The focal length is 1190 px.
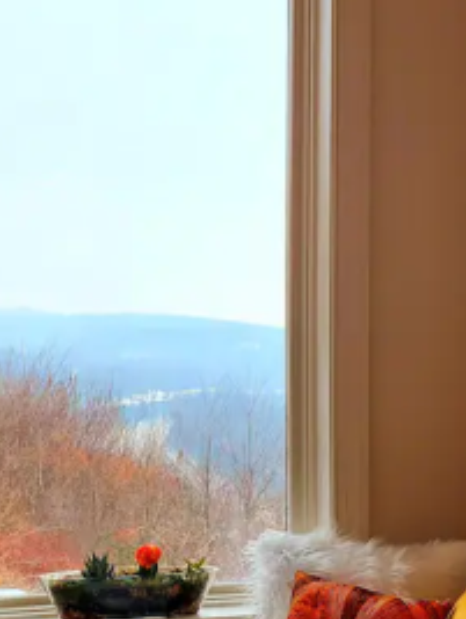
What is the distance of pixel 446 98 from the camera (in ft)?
8.48

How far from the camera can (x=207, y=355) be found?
249cm

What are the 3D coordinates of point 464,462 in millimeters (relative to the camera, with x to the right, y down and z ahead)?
(501, 332, 2598)

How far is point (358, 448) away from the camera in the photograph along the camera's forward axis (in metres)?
2.49

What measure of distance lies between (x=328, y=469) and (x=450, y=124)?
2.58 feet

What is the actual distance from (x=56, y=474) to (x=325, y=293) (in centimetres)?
67

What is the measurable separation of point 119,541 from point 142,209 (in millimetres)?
682

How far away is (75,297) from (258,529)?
0.62 meters

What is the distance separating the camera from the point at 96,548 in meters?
2.40

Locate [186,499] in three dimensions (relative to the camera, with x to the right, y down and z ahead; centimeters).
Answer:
(-10, 40, 246)

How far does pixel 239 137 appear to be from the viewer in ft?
8.29

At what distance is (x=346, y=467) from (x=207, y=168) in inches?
27.1

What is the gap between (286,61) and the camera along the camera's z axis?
2556 millimetres

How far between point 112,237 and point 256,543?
685 mm

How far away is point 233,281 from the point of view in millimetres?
2515

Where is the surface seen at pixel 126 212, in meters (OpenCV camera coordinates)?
(-0.22, -0.20, 2.45)

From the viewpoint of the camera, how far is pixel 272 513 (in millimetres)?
2525

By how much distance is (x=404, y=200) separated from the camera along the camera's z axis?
255cm
